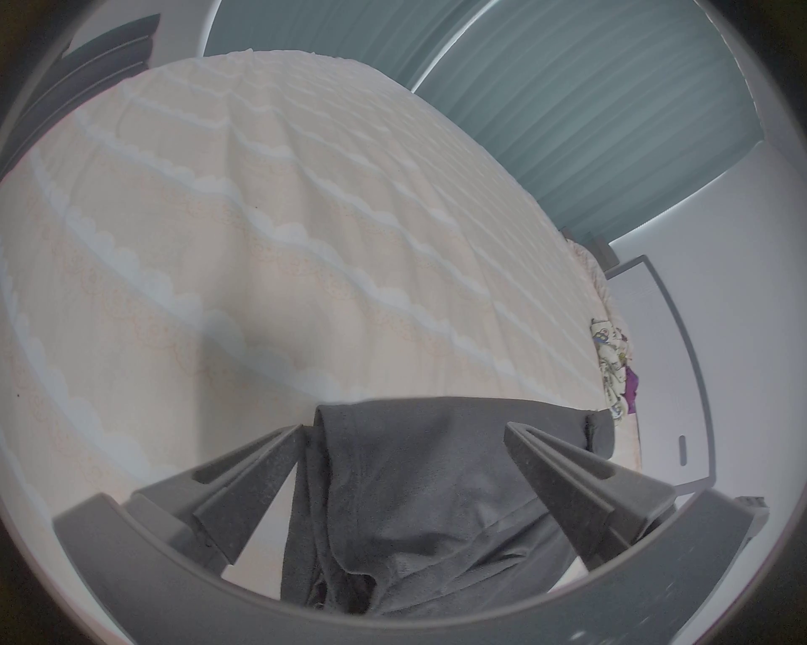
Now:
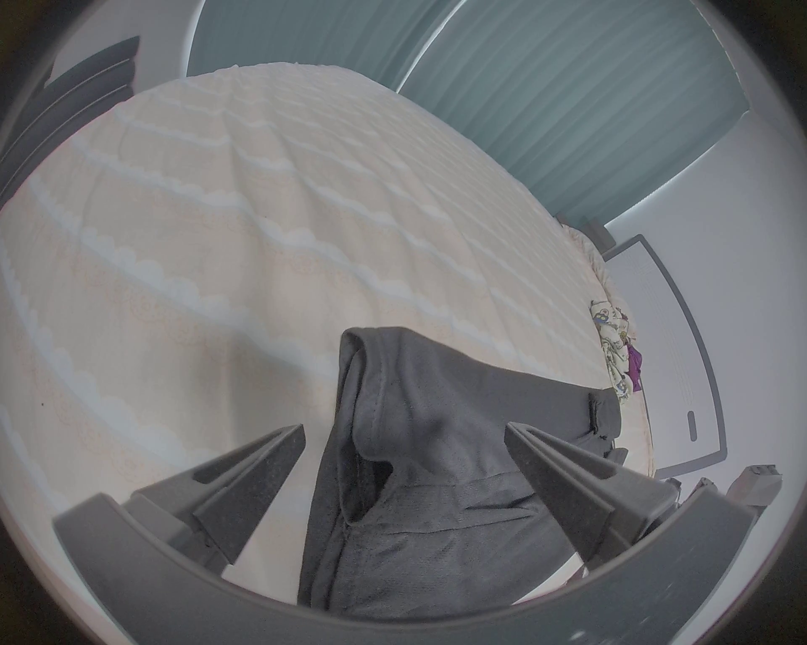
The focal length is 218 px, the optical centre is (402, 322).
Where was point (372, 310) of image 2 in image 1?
[365, 321]
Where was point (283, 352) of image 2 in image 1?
[259, 363]
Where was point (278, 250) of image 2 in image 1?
[265, 246]
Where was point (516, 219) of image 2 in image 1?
[524, 231]
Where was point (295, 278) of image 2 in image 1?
[280, 279]
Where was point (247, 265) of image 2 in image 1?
[229, 261]
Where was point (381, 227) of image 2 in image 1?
[383, 228]
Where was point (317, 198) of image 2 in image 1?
[316, 191]
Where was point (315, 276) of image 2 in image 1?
[304, 278]
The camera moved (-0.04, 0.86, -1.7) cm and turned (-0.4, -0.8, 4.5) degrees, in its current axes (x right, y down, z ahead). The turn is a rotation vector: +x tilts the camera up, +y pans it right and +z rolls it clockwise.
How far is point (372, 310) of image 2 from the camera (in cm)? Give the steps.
Match in image 1: (365, 321)
Lens distortion: small
Corrected for the turn = (365, 321) rotated by (0.4, 0.8, -4.5) degrees = (368, 322)
Shift in y = 322 − 310 = 12 px
Pixels from centre = 322 − 322 = 0 px
Depth = (focal length × move down − pixels from centre × move ahead) ÷ shift = (218 × 0.86 − 0 × (-1.7)) ÷ 12 = (187.48 − 0) ÷ 12 = 187.48 ÷ 12 = 15.6 cm
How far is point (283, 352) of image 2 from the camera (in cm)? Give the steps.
Match in image 1: (259, 363)
Lens distortion: too large to triangulate
Estimated depth ≈ 11.5 cm
